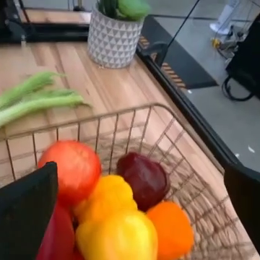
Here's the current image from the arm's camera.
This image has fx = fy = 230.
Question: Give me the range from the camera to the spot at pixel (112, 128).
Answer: 48 cm

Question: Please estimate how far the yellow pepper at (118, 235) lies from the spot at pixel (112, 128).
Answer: 29 cm

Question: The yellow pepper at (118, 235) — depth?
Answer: 22 cm

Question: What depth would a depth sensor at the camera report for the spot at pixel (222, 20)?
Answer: 317 cm

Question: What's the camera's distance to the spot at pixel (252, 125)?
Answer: 206 cm

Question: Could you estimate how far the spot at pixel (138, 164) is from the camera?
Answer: 34 cm

